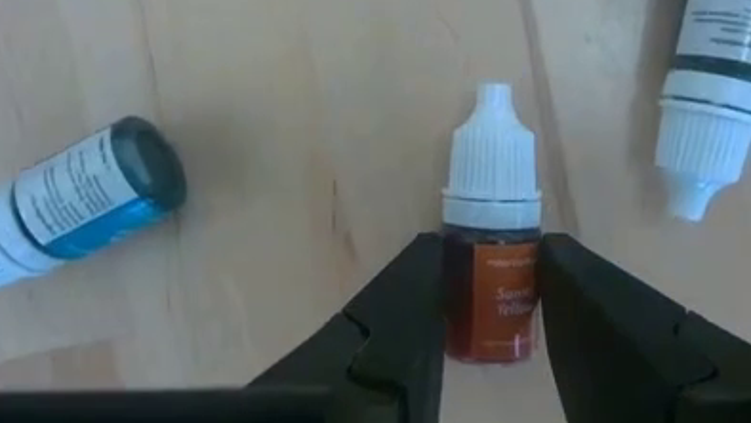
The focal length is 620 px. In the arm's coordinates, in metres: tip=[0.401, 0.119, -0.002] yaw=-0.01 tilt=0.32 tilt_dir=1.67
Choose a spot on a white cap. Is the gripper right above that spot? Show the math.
White cap: pixel (492, 195)
Going straight down, the gripper lands at: (492, 255)
Error right in the picture ≈ 0.000 m
Error up in the picture ≈ 0.011 m
Picture right, in the arm's axes = (cos(yaw), sin(yaw)) = (cos(-0.01), sin(-0.01)) = (1.000, -0.010)
Picture up, in the arm's axes = (-sin(yaw), cos(yaw)) = (0.010, 1.000)
Move = error right × picture right + error up × picture up = 0.000 × (1.000, -0.010) + 0.011 × (0.010, 1.000) = (0.000, 0.011) m
New position = tip + move = (0.401, 0.119) + (0.000, 0.011) = (0.401, 0.130) m
Length of the move = √(0.000² + 0.011²) = 0.011 m
Lined up (within 0.02 m)? 0.011 < 0.02, so yes
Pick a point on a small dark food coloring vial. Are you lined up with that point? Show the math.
Small dark food coloring vial: pixel (107, 185)
Going straight down, the gripper lands at: (492, 255)
Error right in the picture ≈ -0.065 m
Error up in the picture ≈ 0.012 m
Picture right, in the arm's axes = (cos(yaw), sin(yaw)) = (cos(-0.01), sin(-0.01)) = (1.000, -0.010)
Picture up, in the arm's axes = (-sin(yaw), cos(yaw)) = (0.010, 1.000)
Move = error right × picture right + error up × picture up = -0.065 × (1.000, -0.010) + 0.012 × (0.010, 1.000) = (-0.065, 0.013) m
New position = tip + move = (0.401, 0.119) + (-0.065, 0.013) = (0.336, 0.132) m
Length of the move = √((-0.065)² + 0.013²) = 0.066 m
Lined up (within 0.02 m)? 0.066 ≥ 0.02, so no
